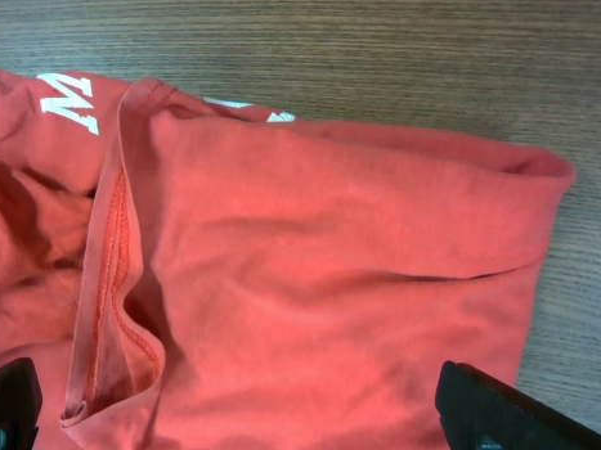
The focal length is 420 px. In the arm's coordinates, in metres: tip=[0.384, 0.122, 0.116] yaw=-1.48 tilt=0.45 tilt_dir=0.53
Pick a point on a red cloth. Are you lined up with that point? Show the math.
Red cloth: at (255, 266)
Where the gripper would land: (292, 294)
Gap right in the picture ~ -0.018 m
Gap up in the picture ~ 0.014 m
Picture right, in the arm's axes = (cos(yaw), sin(yaw)) = (cos(-1.48), sin(-1.48)) = (0.091, -0.996)
Picture up, in the arm's axes = (-sin(yaw), cos(yaw)) = (0.996, 0.091)
Move = gap right * picture right + gap up * picture up = -0.018 * (0.091, -0.996) + 0.014 * (0.996, 0.091) = (0.012, 0.019) m
Target = tip + move = (0.384, 0.122) + (0.012, 0.019) = (0.396, 0.141) m
Distance to move = sqrt(0.012**2 + 0.019**2) = 0.022 m
Lined up (within 0.02 m)? 0.022 >= 0.02, so no
